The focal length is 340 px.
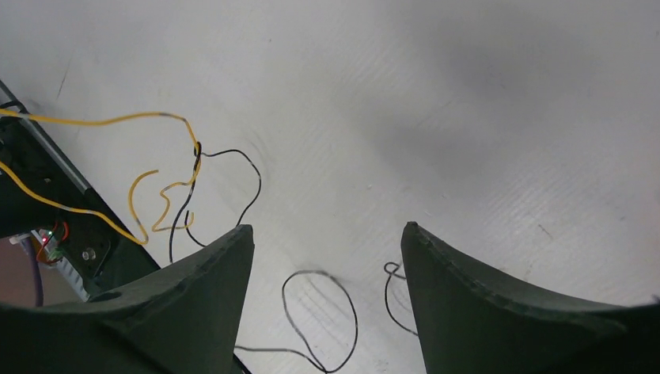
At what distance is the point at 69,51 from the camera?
32.5 cm

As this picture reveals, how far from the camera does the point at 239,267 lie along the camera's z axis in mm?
125

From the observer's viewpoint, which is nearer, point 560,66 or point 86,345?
point 86,345

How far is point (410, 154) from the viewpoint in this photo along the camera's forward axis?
22.2 cm

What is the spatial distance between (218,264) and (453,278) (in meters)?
0.067

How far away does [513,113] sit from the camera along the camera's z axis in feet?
0.641

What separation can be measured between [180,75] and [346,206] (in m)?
0.174

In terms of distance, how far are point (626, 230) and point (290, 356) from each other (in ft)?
0.839

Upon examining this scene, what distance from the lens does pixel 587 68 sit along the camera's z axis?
179 millimetres

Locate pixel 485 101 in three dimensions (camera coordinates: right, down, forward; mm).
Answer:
(91, -50, 200)

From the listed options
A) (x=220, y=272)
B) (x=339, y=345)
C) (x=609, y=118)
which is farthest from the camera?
(x=339, y=345)

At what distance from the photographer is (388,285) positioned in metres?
0.245

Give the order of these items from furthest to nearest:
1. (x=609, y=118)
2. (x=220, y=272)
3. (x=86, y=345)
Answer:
(x=609, y=118)
(x=220, y=272)
(x=86, y=345)

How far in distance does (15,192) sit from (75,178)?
53 millimetres

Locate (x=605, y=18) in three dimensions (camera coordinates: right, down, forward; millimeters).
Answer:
(140, -85, 172)

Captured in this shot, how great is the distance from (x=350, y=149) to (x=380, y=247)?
7.2 cm

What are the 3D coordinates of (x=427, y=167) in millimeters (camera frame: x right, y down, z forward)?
(63, -12, 219)

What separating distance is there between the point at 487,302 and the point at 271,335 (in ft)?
0.863

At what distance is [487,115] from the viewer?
0.201m

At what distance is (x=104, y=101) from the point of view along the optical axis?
0.320 m

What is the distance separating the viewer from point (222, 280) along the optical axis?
0.106 m

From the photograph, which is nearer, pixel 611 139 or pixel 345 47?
pixel 611 139

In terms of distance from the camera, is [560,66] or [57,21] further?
[57,21]
